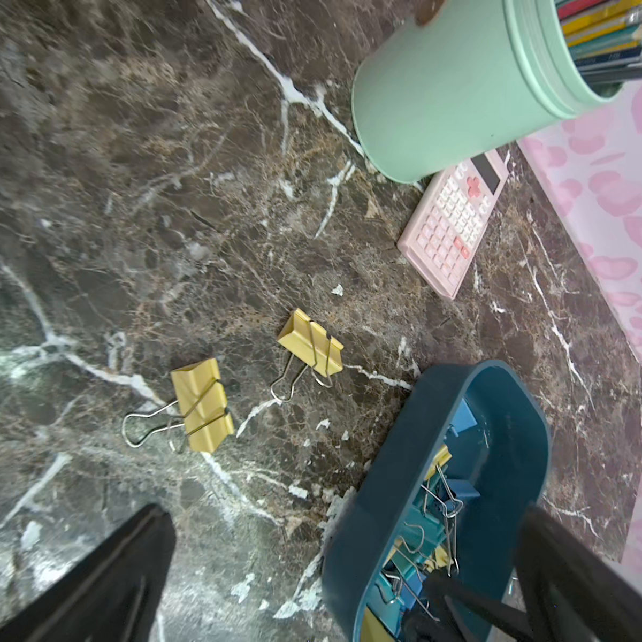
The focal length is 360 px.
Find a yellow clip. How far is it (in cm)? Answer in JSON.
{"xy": [194, 380], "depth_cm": 21.5}
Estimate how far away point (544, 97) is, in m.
0.20
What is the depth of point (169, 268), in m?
0.23
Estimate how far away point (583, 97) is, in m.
0.20
